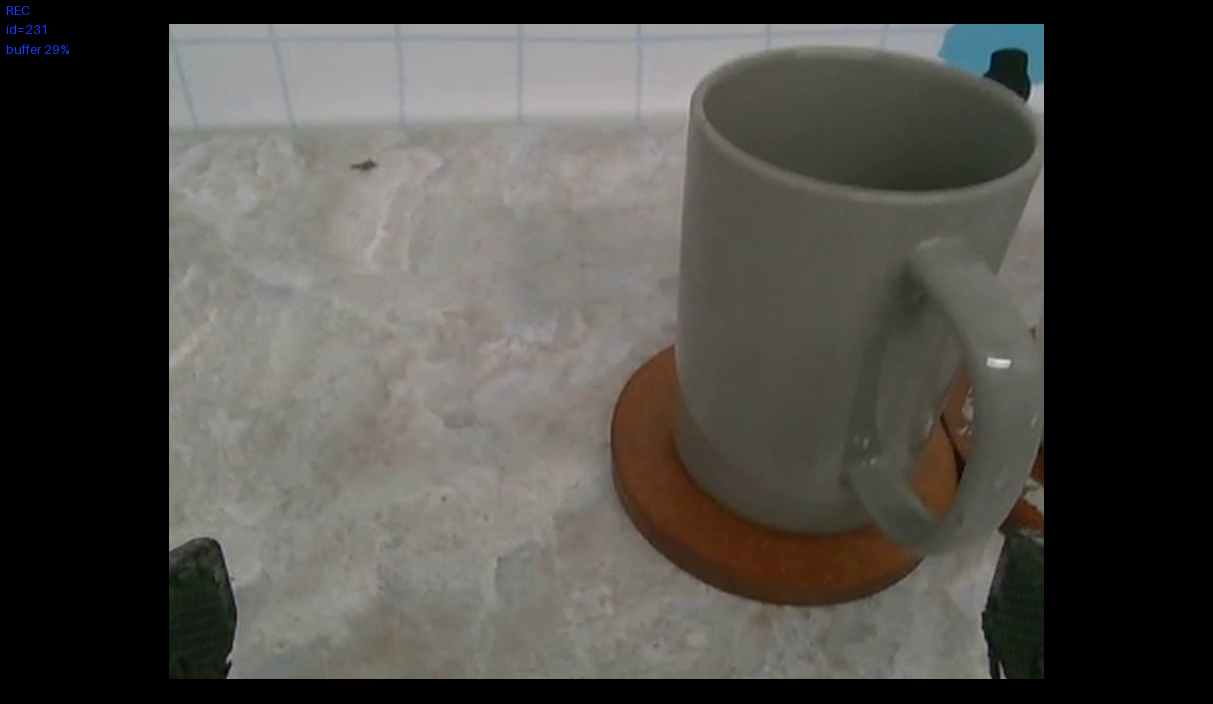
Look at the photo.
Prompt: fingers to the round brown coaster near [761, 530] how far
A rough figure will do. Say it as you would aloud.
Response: Fourteen centimetres

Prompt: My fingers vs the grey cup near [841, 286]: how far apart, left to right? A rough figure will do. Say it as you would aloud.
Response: Right five centimetres

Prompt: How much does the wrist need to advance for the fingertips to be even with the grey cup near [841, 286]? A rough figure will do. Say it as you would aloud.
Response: Eight centimetres

